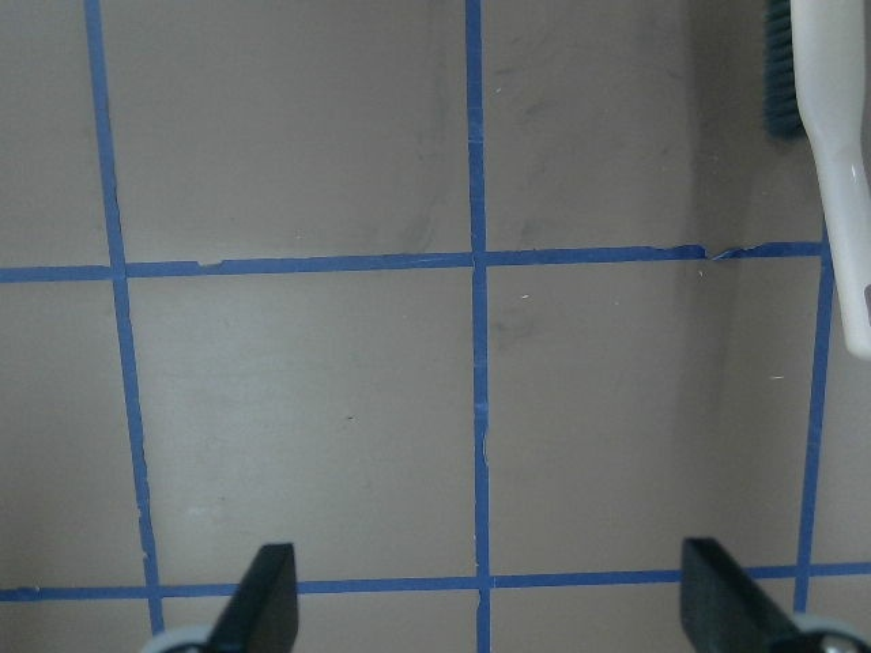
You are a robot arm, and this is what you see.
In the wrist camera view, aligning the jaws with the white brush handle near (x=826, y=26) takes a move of 8.1 inches right and 8.2 inches up.
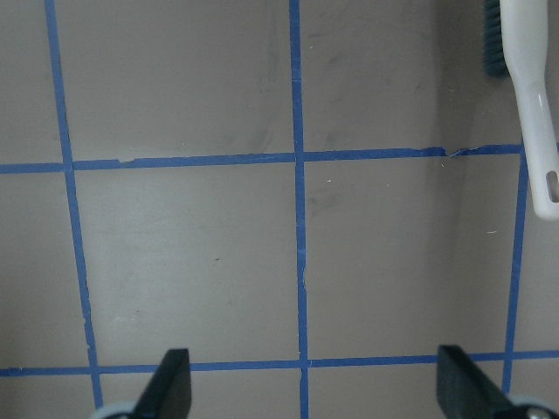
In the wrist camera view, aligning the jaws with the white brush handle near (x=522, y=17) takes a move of 7.8 inches right and 8.2 inches up.
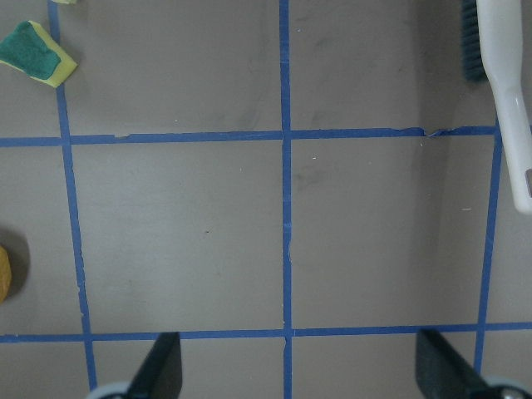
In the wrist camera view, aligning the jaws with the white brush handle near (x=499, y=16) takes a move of 8.0 inches right and 8.3 inches up.
